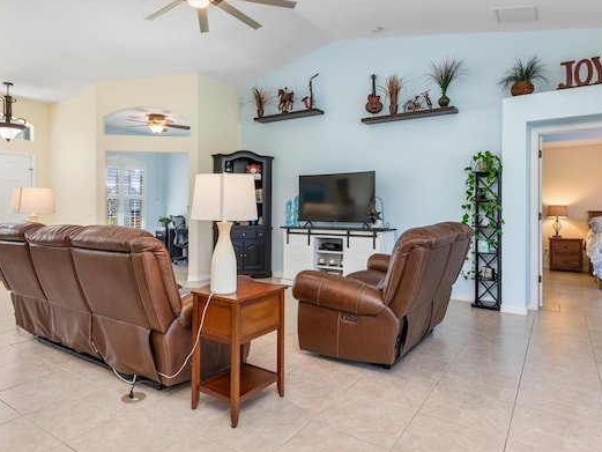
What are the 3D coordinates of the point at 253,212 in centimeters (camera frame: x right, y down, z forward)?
(-28, -8, 242)

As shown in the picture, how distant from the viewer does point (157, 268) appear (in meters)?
2.28

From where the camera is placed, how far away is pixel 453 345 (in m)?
3.51

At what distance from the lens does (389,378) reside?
9.20 feet

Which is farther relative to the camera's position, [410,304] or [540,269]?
[540,269]

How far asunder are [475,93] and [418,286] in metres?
3.41

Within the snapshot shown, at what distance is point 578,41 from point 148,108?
19.5ft

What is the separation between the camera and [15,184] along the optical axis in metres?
6.86

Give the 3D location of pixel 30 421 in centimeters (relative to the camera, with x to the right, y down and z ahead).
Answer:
(-146, 106, 220)

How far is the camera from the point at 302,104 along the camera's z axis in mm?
6562

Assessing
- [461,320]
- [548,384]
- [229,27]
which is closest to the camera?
[548,384]

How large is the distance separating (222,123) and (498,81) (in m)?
4.16

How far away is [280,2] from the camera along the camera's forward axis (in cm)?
339

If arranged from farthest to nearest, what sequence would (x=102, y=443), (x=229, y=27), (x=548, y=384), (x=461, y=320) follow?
1. (x=229, y=27)
2. (x=461, y=320)
3. (x=548, y=384)
4. (x=102, y=443)

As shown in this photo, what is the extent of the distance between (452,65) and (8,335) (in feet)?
18.9

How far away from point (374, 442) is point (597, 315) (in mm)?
3821

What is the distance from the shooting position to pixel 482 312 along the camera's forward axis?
4655 mm

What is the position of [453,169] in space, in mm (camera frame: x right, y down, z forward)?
(1989, -738, 5325)

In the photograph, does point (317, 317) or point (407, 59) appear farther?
point (407, 59)

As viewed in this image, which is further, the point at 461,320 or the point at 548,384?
the point at 461,320

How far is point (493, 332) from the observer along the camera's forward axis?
12.7ft

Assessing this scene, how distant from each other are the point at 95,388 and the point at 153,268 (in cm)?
101

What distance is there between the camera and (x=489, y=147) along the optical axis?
5.09 m
